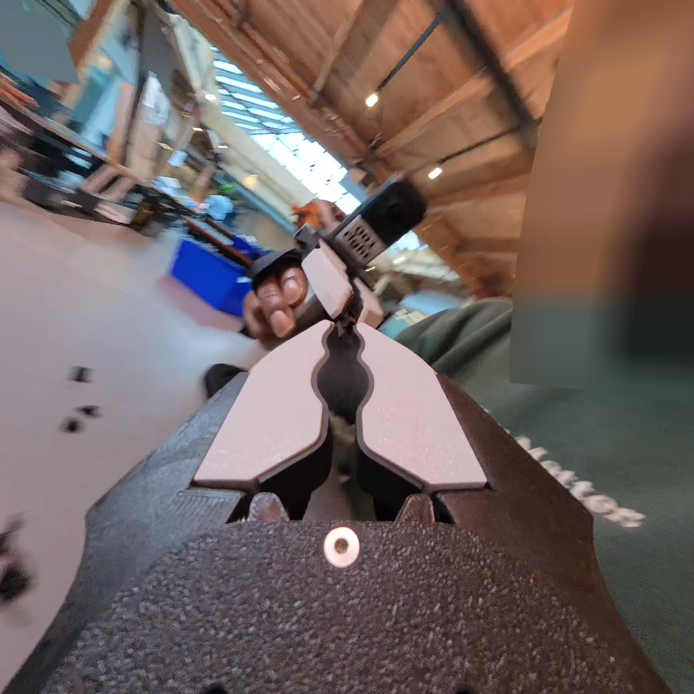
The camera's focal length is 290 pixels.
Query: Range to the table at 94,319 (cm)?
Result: 33.6 centimetres
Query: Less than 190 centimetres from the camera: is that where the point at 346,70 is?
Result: No
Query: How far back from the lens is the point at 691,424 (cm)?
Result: 18.8 centimetres
